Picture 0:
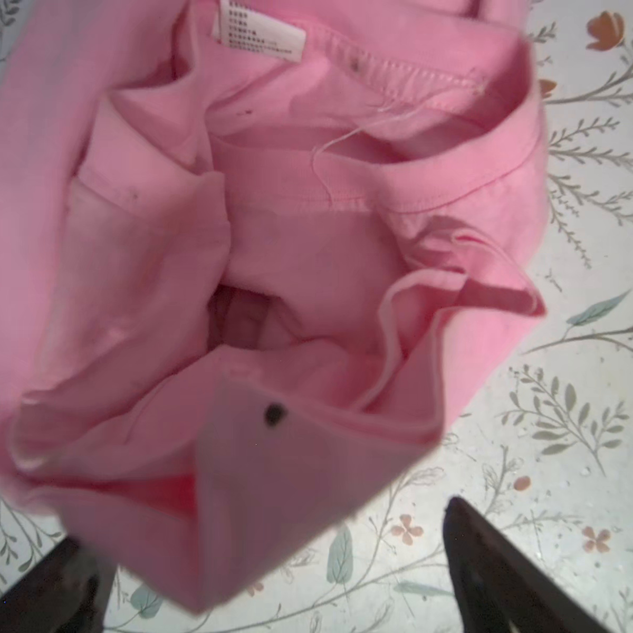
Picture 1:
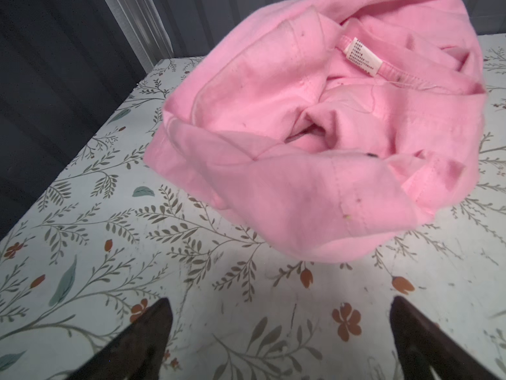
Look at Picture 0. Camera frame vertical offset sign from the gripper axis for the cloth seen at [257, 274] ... up
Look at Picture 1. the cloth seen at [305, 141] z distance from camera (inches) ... 6
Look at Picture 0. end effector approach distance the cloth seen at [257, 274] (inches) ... 4
